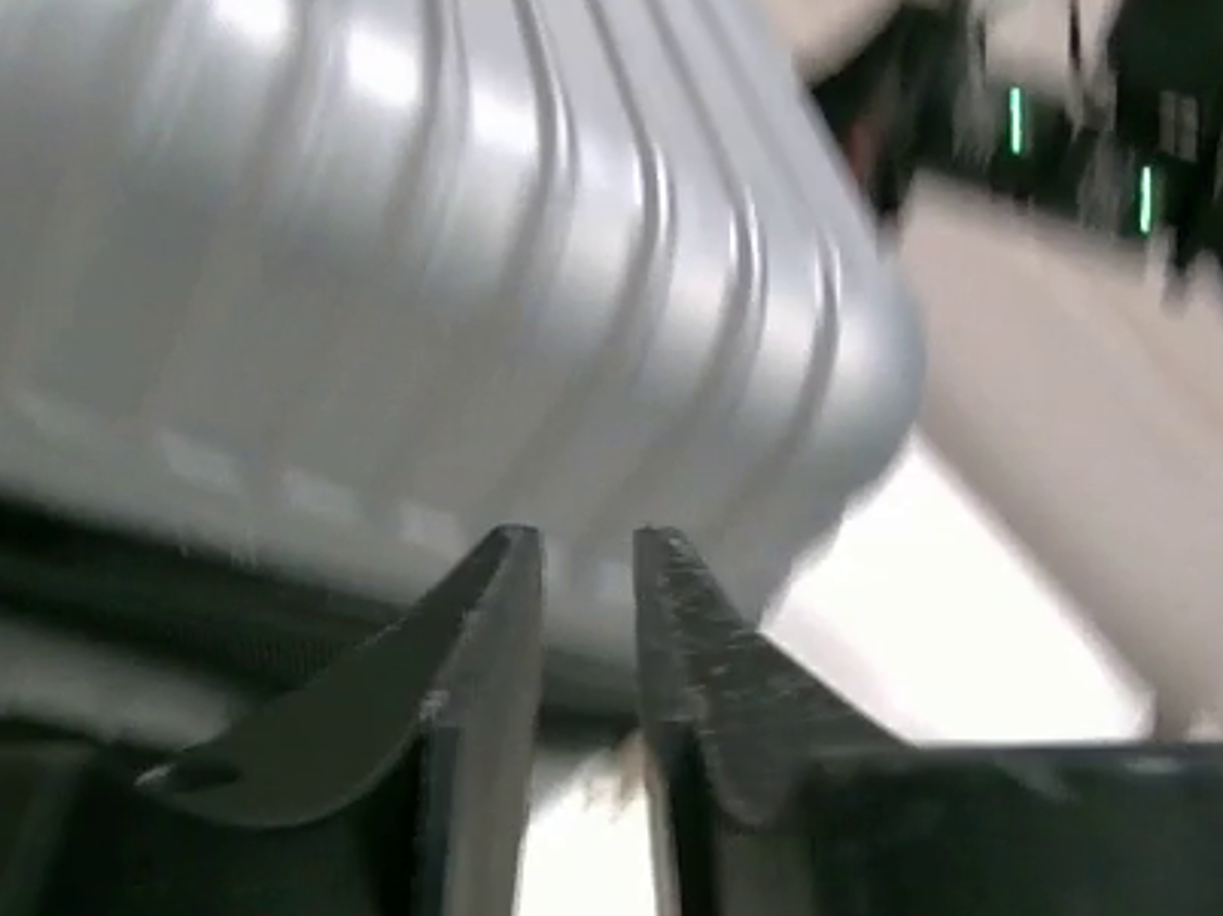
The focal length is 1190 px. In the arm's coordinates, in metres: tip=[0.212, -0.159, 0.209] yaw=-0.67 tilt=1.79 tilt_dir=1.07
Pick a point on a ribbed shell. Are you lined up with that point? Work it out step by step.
Ribbed shell: at (257, 126)
Where the gripper would land, going straight down: (582, 545)
Offset right in the image ≈ -0.060 m
Offset up in the image ≈ 0.064 m
Image right, in the arm's axes = (cos(yaw), sin(yaw)) = (cos(-0.67), sin(-0.67)) = (0.784, -0.621)
Image up, in the arm's axes = (-sin(yaw), cos(yaw)) = (0.621, 0.784)
Move = offset right × image right + offset up × image up = -0.060 × (0.784, -0.621) + 0.064 × (0.621, 0.784) = (-0.007, 0.087) m
New position = tip + move = (0.212, -0.159) + (-0.007, 0.087) = (0.205, -0.072) m
Distance to move = √((-0.007)² + 0.087²) = 0.087 m
Lined up (within 0.02 m)? 0.087 ≥ 0.02, so no
